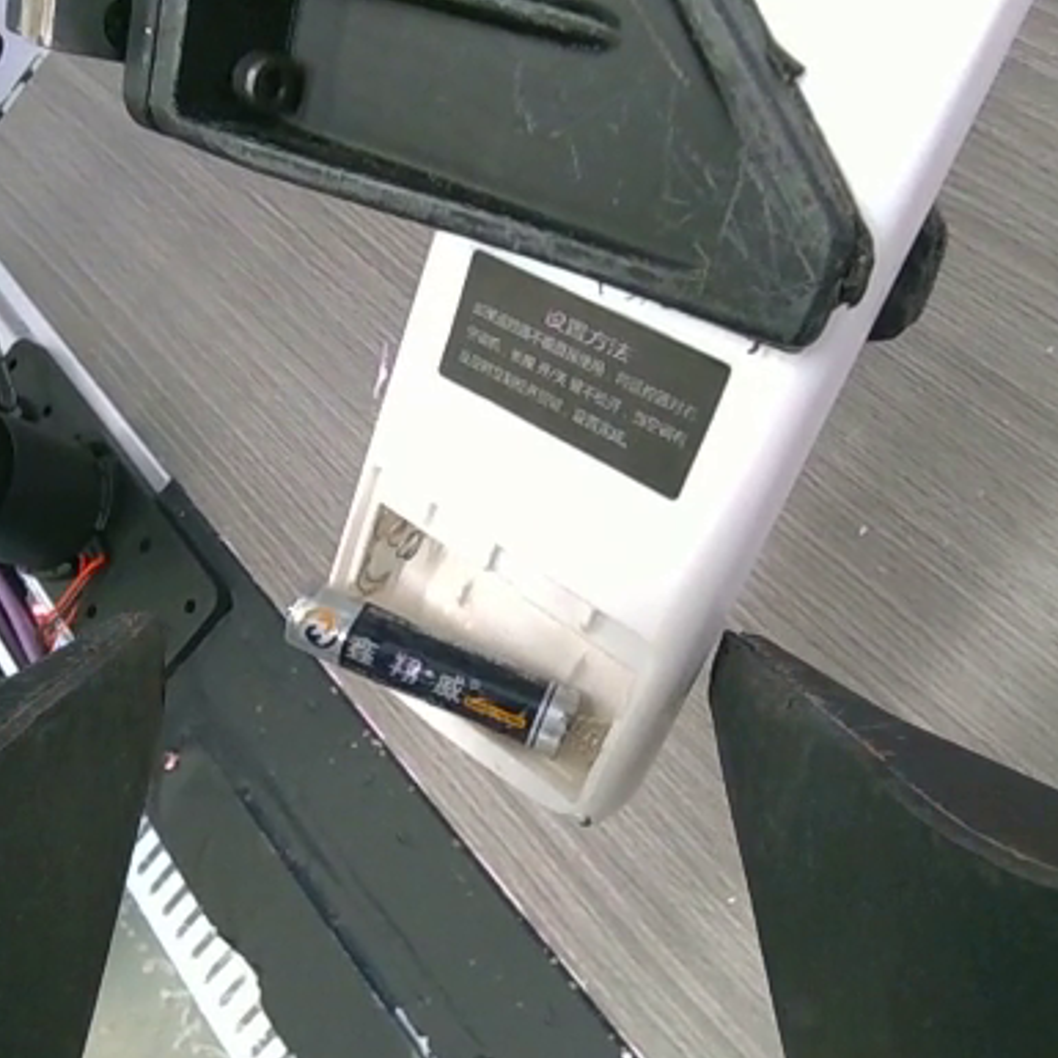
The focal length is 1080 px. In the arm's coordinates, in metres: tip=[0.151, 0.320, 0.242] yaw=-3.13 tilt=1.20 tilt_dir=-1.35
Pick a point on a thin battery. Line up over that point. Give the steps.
Thin battery: at (355, 636)
Where the gripper would land: (434, 648)
Offset right in the image ~ -0.009 m
Offset up in the image ~ 0.001 m
Image right, in the arm's axes = (cos(yaw), sin(yaw)) = (cos(-3.13), sin(-3.13)) = (-1.000, -0.012)
Image up, in the arm's axes = (-sin(yaw), cos(yaw)) = (0.012, -1.000)
Move = offset right * image right + offset up * image up = -0.009 * (-1.000, -0.012) + 0.001 * (0.012, -1.000) = (0.009, -0.001) m
Goal = tip + move = (0.151, 0.320) + (0.009, -0.001) = (0.160, 0.319) m
Length of the move = sqrt(0.009**2 + (-0.001)**2) = 0.009 m
Lined up to begin with (within 0.02 m)? 0.009 < 0.02, so yes
